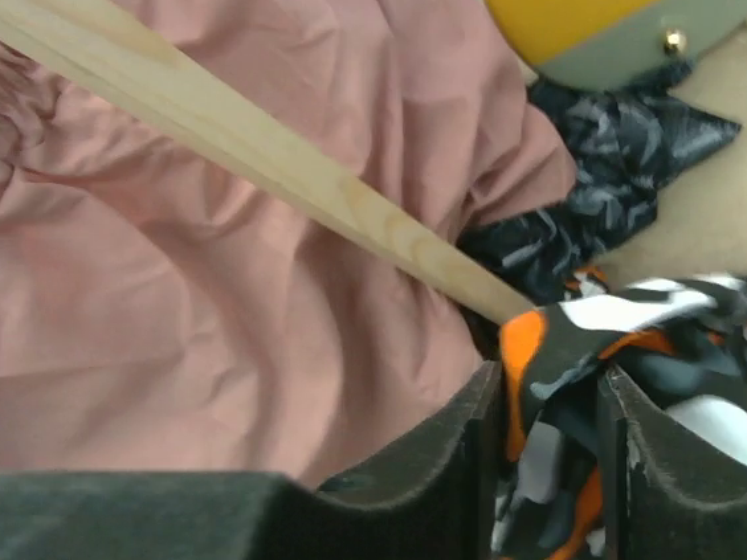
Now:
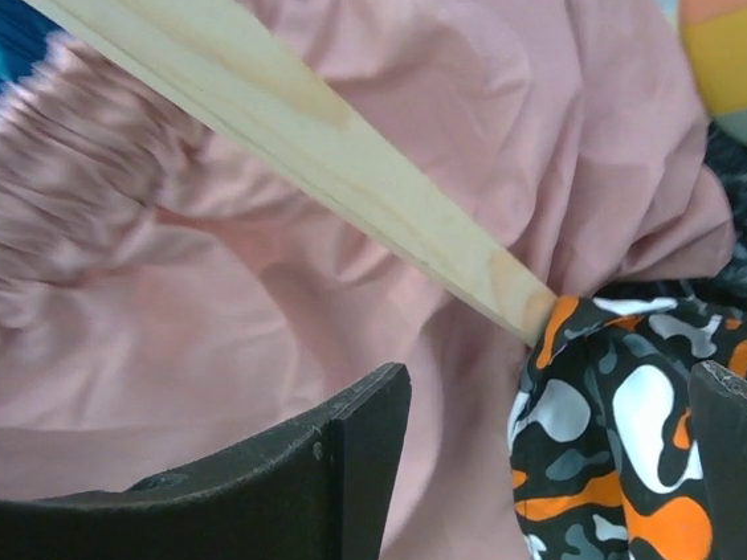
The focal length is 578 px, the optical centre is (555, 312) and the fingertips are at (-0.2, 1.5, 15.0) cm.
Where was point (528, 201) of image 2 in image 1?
[365, 135]
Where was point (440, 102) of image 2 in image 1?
[267, 60]
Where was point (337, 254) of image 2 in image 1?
[204, 200]
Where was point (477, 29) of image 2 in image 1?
out of view
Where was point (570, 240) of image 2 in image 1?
[417, 174]
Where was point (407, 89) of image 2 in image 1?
[235, 52]
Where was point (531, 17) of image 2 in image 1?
out of view
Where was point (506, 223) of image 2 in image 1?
[352, 157]
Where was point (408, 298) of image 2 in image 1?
[278, 231]
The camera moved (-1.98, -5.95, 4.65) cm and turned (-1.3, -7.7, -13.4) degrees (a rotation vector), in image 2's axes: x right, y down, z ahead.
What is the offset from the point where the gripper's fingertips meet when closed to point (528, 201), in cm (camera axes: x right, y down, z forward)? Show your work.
Match in image 1: (365, 135)
Lens distortion: small
With the camera's turn undone = (365, 135) rotated by (1.3, 7.7, 13.4) degrees = (492, 96)
Shift in y = 96 - 201 = -105 px
Pixels from centre = 96 - 312 = -216 px
Depth = (focal length * move down - pixels from centre * move ahead) / shift = (578 * (-5.95) - (-216) * 4.65) / (-105) = (-3439.1 - (-1004.4)) / (-105) = -2434.7 / (-105) = 23.2 cm
Right of the camera = (x - centre x) * depth / focal length = (528 - 555) * 23.2 / 578 = -1.1 cm
Down from the camera = (y - centre y) * depth / focal length = (201 - 312) * 23.2 / 578 = -4.5 cm
From the fingertips = (right, down, depth) - fingertips = (-1.1, -4.5, 23.2) - (-0.2, 1.5, 15.0) = (-0.9, -6.0, 8.2) cm
Is that point where the fingertips would close? no
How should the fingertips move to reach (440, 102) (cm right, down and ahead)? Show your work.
Match in image 1: (267, 60)
Lens distortion: small
With the camera's turn undone = (267, 60) rotated by (1.3, 7.7, 13.4) degrees = (419, 8)
Shift in y = 8 - 102 = -94 px
Pixels from centre = 8 - 312 = -304 px
Depth = (focal length * move down - pixels from centre * move ahead) / shift = (578 * (-5.95) - (-304) * 4.65) / (-94) = (-3439.1 - (-1413.6)) / (-94) = -2025.5 / (-94) = 21.5 cm
Right of the camera = (x - centre x) * depth / focal length = (440 - 555) * 21.5 / 578 = -4.3 cm
Down from the camera = (y - centre y) * depth / focal length = (102 - 312) * 21.5 / 578 = -7.8 cm
From the fingertips = (right, down, depth) - fingertips = (-4.3, -7.8, 21.5) - (-0.2, 1.5, 15.0) = (-4.1, -9.3, 6.5) cm
Is that point where the fingertips would close? no
